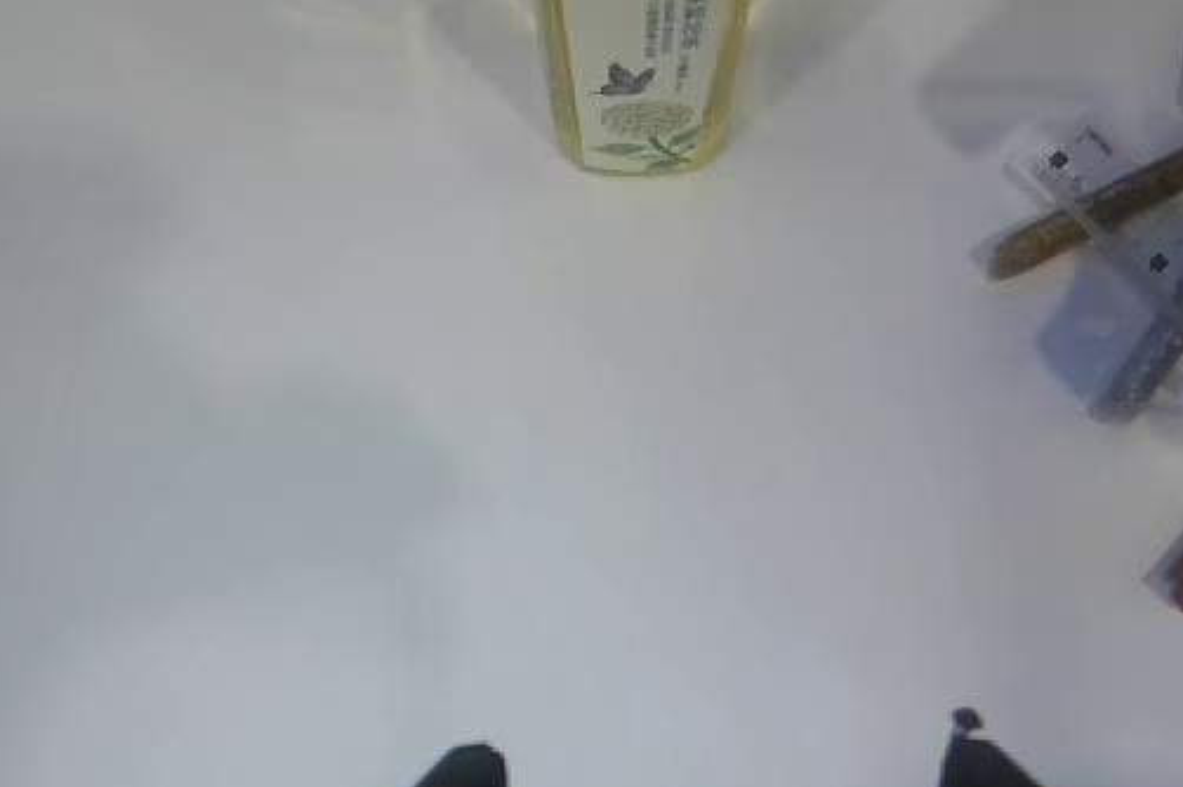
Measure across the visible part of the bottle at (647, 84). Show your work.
Actual size ≈ 5.5 cm
Edges: (550, 84), (731, 84)
Size in pixels = 731 - 550 = 181 px
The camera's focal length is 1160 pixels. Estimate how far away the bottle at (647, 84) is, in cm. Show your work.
Distance from the camera = focal length * actual size / size in pixels = 1160 * 5.5 / 181 = 35.2 cm
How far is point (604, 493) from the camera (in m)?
0.398
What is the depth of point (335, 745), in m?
0.383
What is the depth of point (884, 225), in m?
0.416
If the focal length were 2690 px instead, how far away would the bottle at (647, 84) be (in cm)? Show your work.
Distance from the camera = focal length * actual size / size in pixels = 2690 * 5.5 / 181 = 81.7 cm
